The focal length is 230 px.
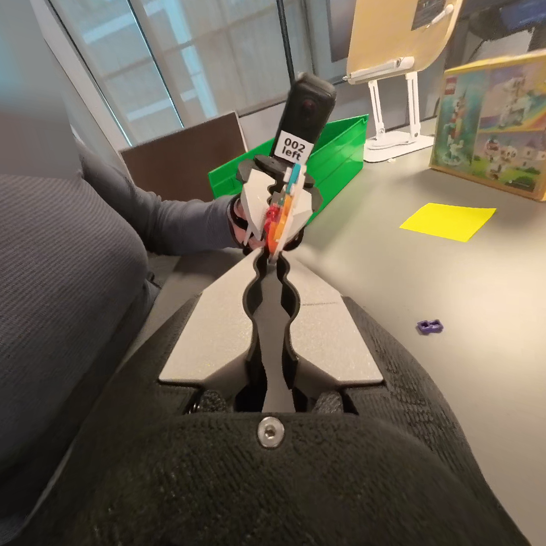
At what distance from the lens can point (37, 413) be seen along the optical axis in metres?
0.19

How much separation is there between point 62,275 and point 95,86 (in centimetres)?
351.1

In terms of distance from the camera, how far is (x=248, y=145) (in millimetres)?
2725

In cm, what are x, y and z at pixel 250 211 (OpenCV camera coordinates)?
(-1.7, -4.7, 17.4)

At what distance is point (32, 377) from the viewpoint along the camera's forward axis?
184mm

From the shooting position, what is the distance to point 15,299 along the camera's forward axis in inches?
7.06

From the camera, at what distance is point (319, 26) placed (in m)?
2.16

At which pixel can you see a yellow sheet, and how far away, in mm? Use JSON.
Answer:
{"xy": [449, 221], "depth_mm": 296}

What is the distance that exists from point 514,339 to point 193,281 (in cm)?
35.2

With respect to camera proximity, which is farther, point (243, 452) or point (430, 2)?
point (430, 2)

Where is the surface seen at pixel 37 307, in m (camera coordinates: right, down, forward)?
(-0.195, 0.028, 0.190)

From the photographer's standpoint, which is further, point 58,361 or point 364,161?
point 364,161

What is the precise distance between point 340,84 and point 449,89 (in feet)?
8.81

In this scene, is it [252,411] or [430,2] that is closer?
[252,411]

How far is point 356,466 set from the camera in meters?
0.04

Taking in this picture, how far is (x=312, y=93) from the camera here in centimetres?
21.5

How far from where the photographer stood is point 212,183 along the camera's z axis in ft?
1.47

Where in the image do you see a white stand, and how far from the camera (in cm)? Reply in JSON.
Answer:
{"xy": [393, 142], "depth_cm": 58.9}

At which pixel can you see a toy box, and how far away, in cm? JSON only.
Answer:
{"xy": [490, 127], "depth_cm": 30.5}

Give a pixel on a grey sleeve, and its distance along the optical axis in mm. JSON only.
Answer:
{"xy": [165, 218], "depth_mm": 369}

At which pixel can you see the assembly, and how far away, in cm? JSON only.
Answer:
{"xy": [280, 218], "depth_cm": 13.6}

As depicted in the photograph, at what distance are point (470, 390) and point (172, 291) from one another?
345mm
